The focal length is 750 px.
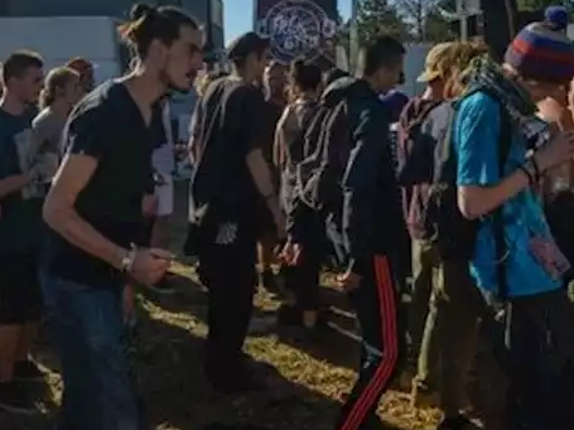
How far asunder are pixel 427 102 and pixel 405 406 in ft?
5.59

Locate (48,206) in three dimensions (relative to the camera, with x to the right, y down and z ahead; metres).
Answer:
(-0.72, -0.04, 2.40)

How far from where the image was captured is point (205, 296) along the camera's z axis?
6858 mm

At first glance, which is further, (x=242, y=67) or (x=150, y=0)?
(x=150, y=0)

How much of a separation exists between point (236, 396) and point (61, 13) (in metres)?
11.7

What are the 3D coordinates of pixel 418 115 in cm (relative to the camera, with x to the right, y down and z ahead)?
(73, -56, 408)

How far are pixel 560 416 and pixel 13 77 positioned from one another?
347 centimetres

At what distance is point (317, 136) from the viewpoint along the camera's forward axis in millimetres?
4841

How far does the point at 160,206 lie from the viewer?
251 inches

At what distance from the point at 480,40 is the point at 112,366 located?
237 centimetres

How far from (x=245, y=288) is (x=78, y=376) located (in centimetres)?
203

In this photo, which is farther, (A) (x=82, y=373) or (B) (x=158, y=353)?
(B) (x=158, y=353)

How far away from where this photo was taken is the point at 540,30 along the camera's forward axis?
8.36 ft

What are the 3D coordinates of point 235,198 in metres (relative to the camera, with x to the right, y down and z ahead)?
(-0.28, -0.11, 4.37)

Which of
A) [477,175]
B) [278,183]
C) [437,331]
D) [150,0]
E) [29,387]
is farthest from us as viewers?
[150,0]

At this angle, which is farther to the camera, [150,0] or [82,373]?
[150,0]

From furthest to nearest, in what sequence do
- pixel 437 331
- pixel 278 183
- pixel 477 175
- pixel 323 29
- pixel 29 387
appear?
pixel 323 29, pixel 278 183, pixel 29 387, pixel 437 331, pixel 477 175

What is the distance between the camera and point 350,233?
340cm

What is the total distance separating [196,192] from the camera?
4.45 metres

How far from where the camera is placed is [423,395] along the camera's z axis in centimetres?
426

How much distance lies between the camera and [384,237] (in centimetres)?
348

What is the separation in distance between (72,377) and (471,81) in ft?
5.46

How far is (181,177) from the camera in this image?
523 inches
